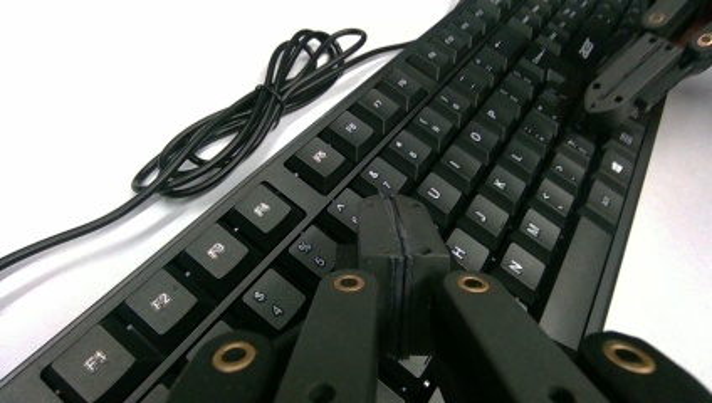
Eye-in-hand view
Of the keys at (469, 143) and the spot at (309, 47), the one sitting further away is the spot at (309, 47).
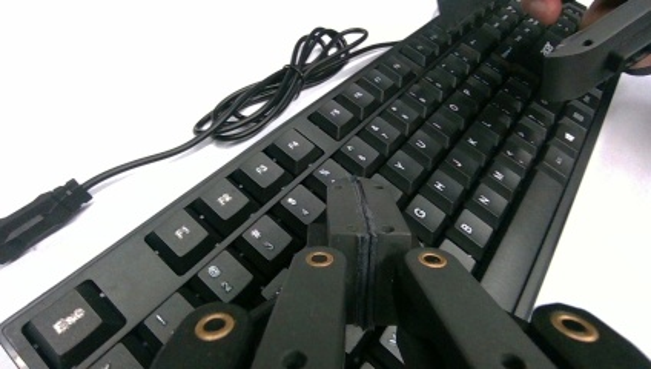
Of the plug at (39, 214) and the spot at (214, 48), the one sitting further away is the spot at (214, 48).
